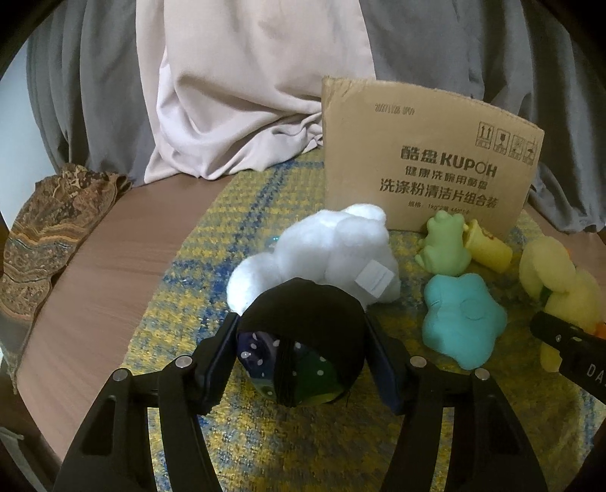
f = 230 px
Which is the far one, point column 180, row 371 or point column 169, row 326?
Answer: point column 169, row 326
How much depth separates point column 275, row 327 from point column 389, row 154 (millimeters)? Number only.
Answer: 92
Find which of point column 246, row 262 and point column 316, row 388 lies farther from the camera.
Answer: point column 246, row 262
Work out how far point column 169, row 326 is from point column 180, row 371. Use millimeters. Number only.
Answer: 127
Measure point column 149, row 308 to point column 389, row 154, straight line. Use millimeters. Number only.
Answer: 258
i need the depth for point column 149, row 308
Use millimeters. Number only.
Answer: 183
